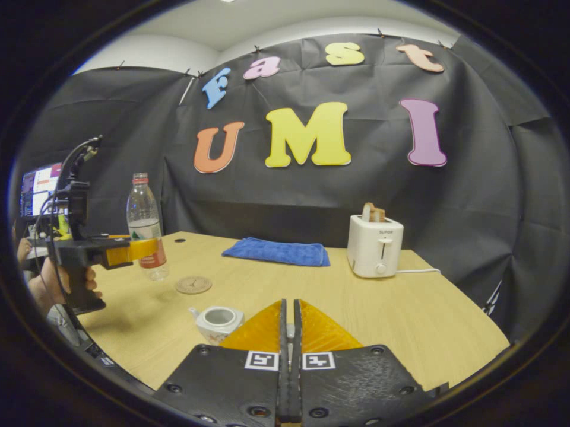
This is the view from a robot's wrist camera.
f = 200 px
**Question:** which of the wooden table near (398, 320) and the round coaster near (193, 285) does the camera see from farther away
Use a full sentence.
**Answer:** Comparing how far the wooden table near (398, 320) and the round coaster near (193, 285) are from the camera, the farther is the round coaster.

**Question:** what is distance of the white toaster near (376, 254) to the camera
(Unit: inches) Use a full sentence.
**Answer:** Relative to the camera, the white toaster near (376, 254) sits at a depth of 16.4 in.

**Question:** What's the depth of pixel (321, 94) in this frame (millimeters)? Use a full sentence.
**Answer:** The distance between the lens and pixel (321, 94) is 643 mm.

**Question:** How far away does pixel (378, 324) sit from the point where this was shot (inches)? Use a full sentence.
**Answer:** Relative to the camera, pixel (378, 324) sits at a depth of 9.5 in.

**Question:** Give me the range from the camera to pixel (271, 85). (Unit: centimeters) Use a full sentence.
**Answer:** Pixel (271, 85) lies at roughly 74.6 cm from the camera.

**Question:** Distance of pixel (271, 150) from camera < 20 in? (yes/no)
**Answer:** No.

